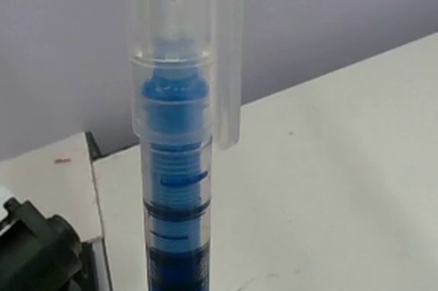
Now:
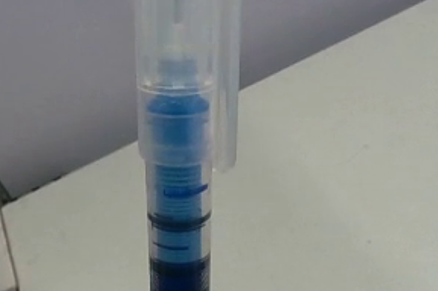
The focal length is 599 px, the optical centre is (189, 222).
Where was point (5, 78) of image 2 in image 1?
[110, 34]
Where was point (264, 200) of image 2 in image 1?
[357, 177]
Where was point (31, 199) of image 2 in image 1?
[119, 157]
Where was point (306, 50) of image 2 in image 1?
[413, 34]
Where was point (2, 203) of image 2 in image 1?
[93, 158]
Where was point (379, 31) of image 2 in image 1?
out of view
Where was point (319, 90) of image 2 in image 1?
[424, 73]
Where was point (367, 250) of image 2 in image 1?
out of view
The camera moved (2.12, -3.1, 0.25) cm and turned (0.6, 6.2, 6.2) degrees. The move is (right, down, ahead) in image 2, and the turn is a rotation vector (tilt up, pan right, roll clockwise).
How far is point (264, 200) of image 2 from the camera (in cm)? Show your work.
Same point in image 1: (357, 177)
Lens distortion: small
Without the rotation = (357, 177) rotated by (-0.6, -6.2, -6.2) degrees = (284, 170)
Disparity in y = 170 − 200 = -30 px
Pixels from centre = 170 − 222 = -52 px
Depth = (focal length × move down − pixels from centre × move ahead) / disparity = (599 × (-3.1) − (-52) × 0.25) / (-30) = (-1856.9 − (-13)) / (-30) = -1843.9 / (-30) = 61.5 cm
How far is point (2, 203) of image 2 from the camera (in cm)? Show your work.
Same point in image 1: (93, 158)
Lens distortion: small
Without the rotation = (93, 158) rotated by (-0.6, -6.2, -6.2) degrees = (19, 177)
Disparity in y = 177 − 203 = -26 px
Pixels from centre = 177 − 222 = -45 px
Depth = (focal length × move down − pixels from centre × move ahead) / disparity = (599 × (-3.1) − (-45) × 0.25) / (-26) = (-1856.9 − (-11.25)) / (-26) = -1845.65 / (-26) = 71.0 cm
